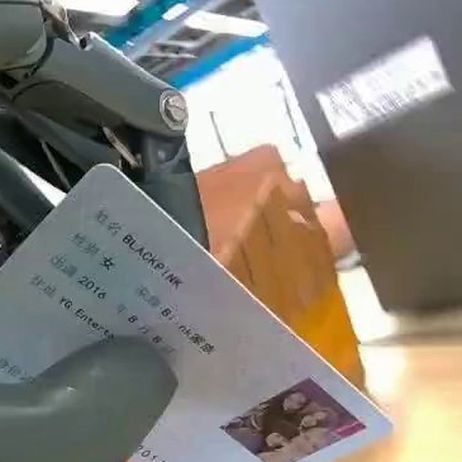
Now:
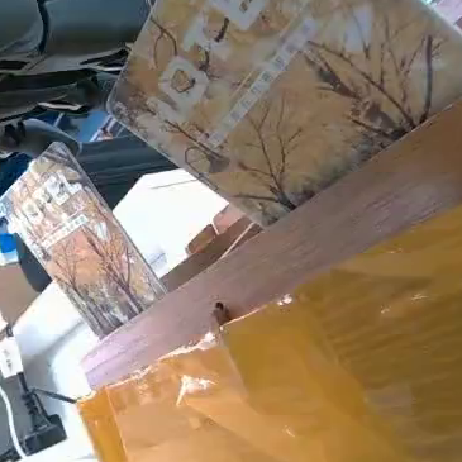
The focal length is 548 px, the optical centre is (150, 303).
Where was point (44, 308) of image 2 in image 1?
out of view
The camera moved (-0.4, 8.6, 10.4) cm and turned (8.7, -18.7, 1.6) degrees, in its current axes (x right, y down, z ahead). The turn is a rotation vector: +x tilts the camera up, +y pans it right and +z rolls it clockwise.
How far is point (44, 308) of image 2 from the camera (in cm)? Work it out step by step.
Same point in image 1: out of view, so can't triangulate
Depth ~ 89.2 cm
